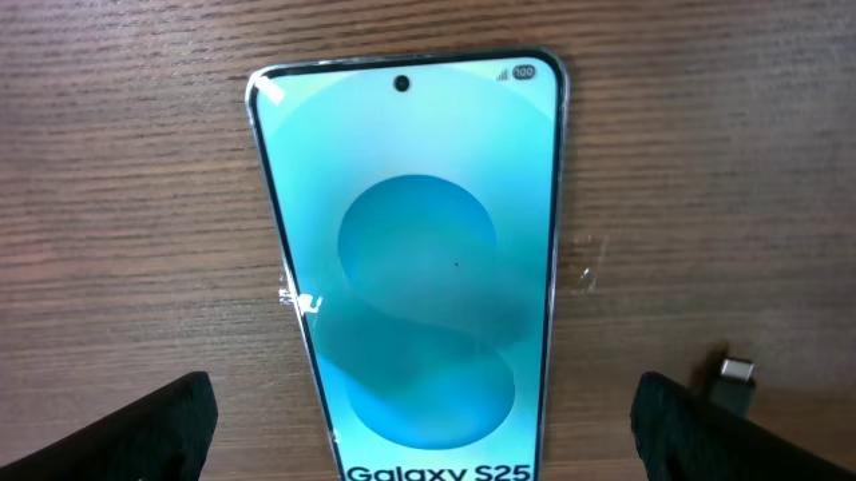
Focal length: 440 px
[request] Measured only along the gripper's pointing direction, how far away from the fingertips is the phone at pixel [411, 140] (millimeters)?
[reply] approx. 28 mm
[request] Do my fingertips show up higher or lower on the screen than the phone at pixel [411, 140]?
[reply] lower
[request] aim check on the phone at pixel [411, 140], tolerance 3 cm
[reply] no
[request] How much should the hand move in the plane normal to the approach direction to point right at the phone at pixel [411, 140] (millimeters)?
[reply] 3 mm to the left; 49 mm up
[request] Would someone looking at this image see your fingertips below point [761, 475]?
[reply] no
